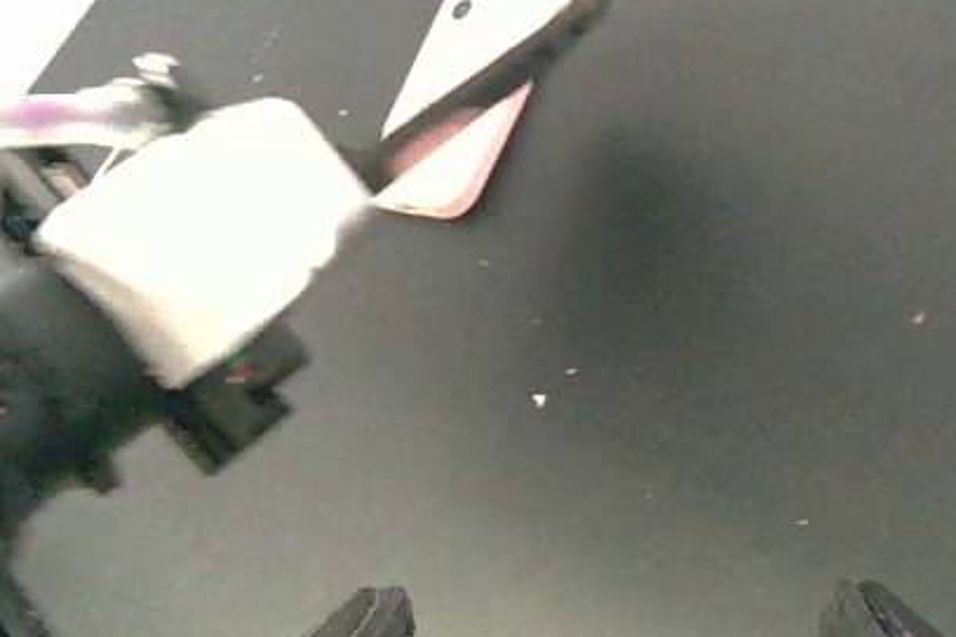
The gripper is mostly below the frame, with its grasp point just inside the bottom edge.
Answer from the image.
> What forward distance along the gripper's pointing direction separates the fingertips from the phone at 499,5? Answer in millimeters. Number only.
435
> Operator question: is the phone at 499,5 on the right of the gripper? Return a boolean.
false
